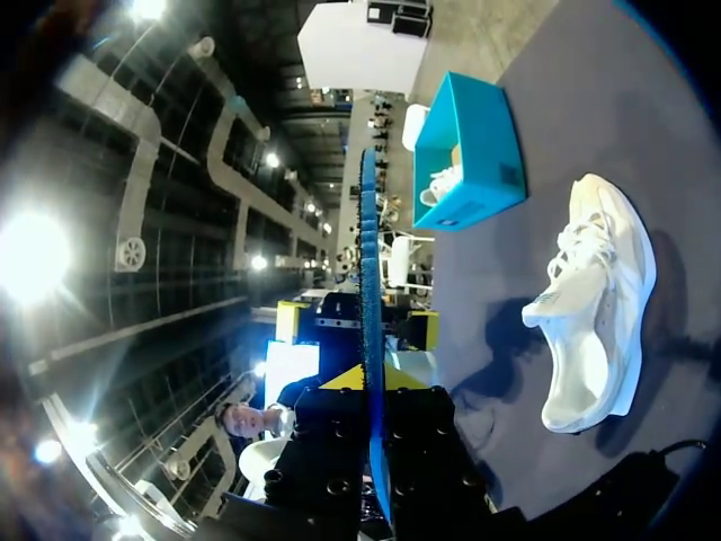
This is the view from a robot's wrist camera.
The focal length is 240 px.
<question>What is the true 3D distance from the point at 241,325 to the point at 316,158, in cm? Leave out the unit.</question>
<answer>595.9</answer>
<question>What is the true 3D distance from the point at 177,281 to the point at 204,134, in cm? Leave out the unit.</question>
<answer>333.8</answer>
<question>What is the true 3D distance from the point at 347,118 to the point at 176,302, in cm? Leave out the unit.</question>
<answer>709.4</answer>
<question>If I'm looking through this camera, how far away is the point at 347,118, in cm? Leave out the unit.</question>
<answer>640.5</answer>
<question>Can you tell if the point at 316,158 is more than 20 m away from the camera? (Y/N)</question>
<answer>N.</answer>
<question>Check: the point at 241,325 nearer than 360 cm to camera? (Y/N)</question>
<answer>N.</answer>
